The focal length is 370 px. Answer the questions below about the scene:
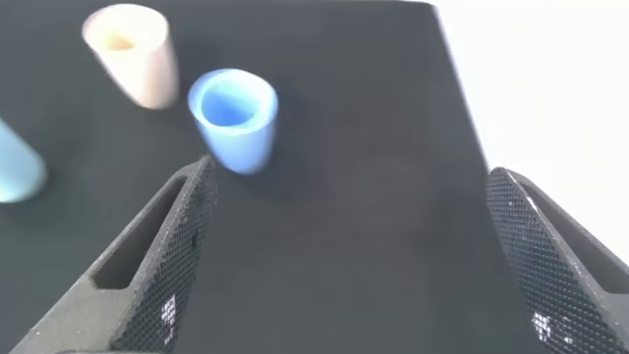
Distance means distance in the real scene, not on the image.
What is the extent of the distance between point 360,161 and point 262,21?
0.288 m

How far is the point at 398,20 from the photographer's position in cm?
61.9

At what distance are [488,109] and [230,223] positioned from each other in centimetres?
37.2

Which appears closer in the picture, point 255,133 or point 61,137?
point 255,133

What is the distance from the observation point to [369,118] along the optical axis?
51.1 centimetres

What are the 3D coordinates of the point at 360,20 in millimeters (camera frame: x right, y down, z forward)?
(75, -254, 613)

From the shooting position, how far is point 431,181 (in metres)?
0.467

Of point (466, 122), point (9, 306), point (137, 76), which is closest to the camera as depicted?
point (9, 306)

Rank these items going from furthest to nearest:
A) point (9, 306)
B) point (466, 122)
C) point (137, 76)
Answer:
point (466, 122) → point (137, 76) → point (9, 306)

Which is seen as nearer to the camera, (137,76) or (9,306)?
(9,306)

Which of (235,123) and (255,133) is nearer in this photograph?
(255,133)

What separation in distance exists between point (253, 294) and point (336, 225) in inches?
4.70

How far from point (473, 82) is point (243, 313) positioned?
0.438 meters

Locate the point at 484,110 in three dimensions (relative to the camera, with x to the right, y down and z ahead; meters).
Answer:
(0.236, -0.091, 0.513)

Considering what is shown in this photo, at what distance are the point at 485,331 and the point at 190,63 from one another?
50.5 centimetres

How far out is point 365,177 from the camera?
464 mm

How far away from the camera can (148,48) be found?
1.354ft

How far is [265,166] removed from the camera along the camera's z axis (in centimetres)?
46.2

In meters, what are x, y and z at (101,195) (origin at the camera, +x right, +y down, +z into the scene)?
(-0.242, 0.022, 0.428)

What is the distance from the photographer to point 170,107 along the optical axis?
1.634ft

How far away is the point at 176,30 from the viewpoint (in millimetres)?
562

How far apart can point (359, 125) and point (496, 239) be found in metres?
0.222

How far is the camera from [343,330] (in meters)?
0.375
